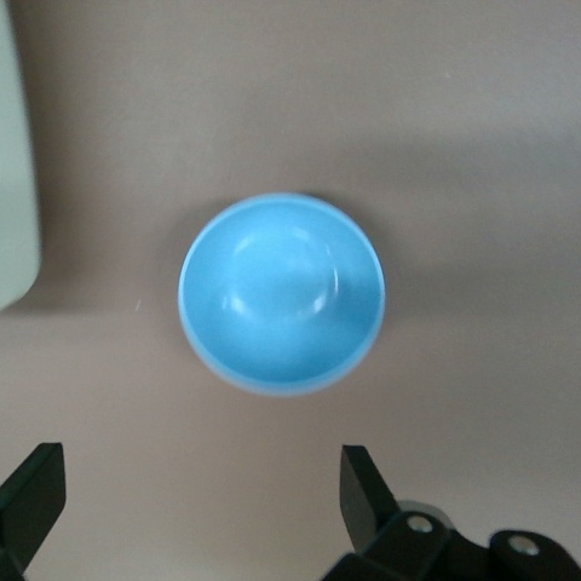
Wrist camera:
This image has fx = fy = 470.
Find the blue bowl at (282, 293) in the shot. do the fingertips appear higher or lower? lower
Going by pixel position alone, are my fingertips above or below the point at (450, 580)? above
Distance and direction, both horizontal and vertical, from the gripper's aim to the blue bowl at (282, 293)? 48mm right / 48mm up
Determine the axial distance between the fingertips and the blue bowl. 185mm
